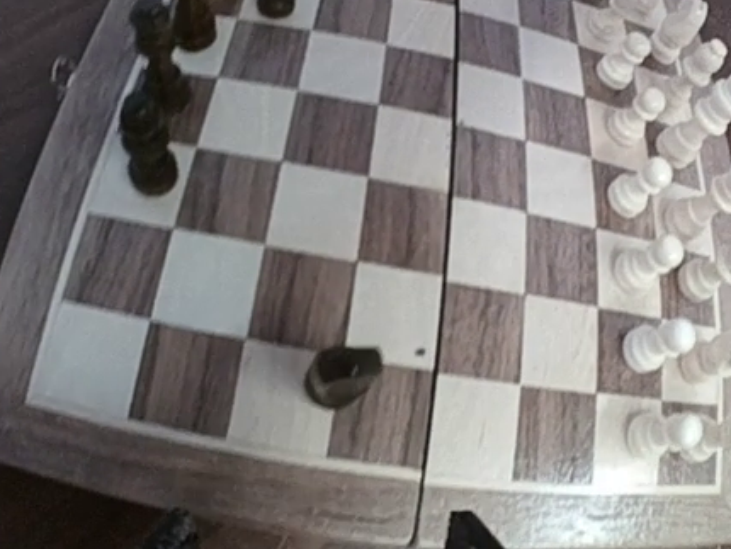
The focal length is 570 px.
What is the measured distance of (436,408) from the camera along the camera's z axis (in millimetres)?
171

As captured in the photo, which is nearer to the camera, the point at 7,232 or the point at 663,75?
the point at 7,232

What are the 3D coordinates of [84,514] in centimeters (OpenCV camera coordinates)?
(-9.1, 8.1, 16.3)

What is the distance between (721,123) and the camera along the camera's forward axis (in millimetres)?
191

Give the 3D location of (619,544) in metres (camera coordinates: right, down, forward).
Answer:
(0.087, 0.092, 0.168)

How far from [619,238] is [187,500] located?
175 millimetres

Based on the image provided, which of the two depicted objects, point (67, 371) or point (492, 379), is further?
point (492, 379)

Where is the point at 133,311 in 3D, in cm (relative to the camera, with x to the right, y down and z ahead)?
(-7.0, 1.2, 16.4)

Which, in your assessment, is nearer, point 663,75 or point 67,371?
point 67,371

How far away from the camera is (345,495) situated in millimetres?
158

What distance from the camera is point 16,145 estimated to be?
0.646ft

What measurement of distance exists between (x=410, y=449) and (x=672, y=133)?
16.7cm

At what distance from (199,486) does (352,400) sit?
0.167 feet

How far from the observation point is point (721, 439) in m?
0.164

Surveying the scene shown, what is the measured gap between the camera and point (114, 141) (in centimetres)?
18.0

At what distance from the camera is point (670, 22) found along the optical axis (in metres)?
0.226

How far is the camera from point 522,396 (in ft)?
0.582

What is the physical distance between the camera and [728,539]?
17.5cm

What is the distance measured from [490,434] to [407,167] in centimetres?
9.3

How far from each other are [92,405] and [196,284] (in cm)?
4.9

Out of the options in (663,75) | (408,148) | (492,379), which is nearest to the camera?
(492,379)

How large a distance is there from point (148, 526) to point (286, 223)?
0.110m

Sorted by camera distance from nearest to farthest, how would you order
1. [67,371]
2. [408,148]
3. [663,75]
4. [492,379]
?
1. [67,371]
2. [492,379]
3. [408,148]
4. [663,75]
